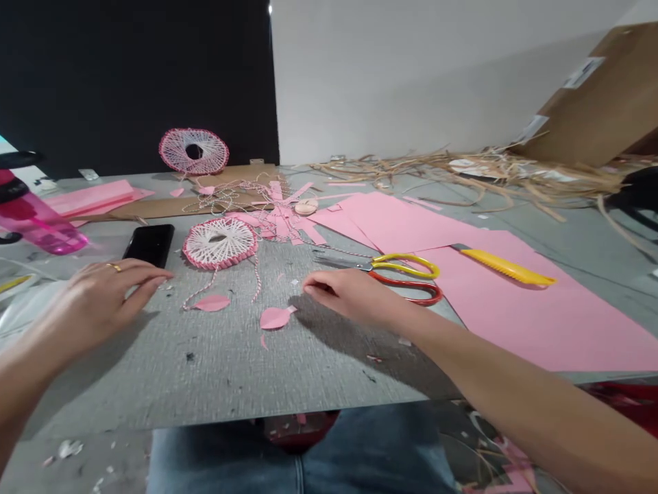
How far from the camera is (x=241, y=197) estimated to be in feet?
1.75

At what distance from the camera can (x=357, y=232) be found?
47.4cm

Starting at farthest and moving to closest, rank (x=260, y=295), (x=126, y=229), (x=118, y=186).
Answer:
1. (x=118, y=186)
2. (x=126, y=229)
3. (x=260, y=295)

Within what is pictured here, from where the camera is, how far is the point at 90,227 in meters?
0.40

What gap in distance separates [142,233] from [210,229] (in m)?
0.14

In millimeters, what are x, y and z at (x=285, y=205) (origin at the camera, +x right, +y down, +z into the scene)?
(-111, -139, 533)

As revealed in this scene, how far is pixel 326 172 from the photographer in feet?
2.38

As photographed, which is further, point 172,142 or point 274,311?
point 172,142

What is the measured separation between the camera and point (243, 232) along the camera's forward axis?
411mm

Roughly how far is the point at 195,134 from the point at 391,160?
658 millimetres

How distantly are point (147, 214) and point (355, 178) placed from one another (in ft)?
1.97

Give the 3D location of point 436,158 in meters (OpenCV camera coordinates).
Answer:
(0.362, -0.412, 0.856)

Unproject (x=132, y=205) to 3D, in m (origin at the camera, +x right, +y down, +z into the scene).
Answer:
(-0.516, -0.145, 0.476)

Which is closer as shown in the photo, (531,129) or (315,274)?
(315,274)

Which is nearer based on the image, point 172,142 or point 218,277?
point 218,277

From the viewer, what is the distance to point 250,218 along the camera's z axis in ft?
1.57

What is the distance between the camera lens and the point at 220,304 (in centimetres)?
30.1

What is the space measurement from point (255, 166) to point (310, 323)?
719mm

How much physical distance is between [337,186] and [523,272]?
461 millimetres

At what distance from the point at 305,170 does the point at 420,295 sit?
0.62 metres

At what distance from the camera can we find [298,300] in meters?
0.33

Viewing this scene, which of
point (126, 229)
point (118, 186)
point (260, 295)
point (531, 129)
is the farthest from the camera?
point (531, 129)

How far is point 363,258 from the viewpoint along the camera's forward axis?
41.4 cm
